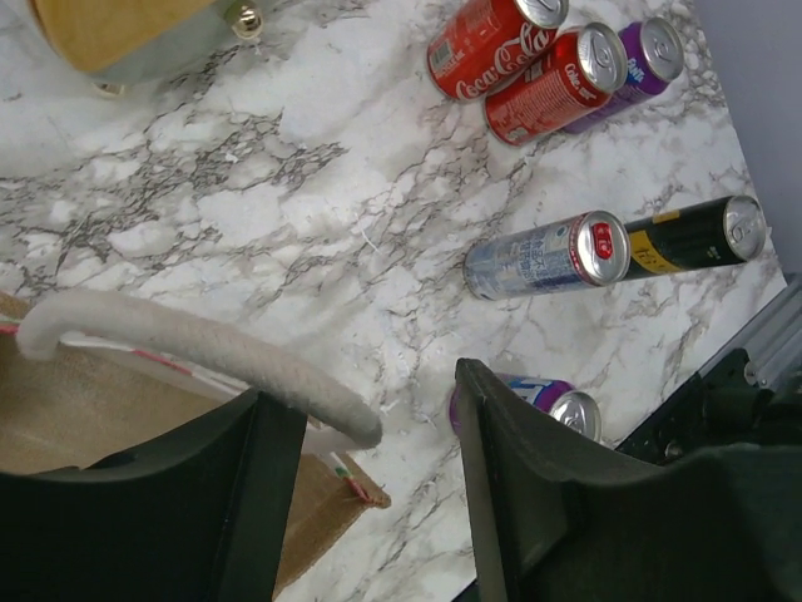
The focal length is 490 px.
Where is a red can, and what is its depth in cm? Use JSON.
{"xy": [580, 72], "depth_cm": 36.3}
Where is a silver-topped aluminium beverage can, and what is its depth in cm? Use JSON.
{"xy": [580, 251], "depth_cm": 32.4}
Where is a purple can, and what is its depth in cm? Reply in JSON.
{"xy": [656, 57], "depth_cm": 40.4}
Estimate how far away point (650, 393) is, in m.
0.546
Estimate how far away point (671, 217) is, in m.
0.426
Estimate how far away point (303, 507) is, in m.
0.324
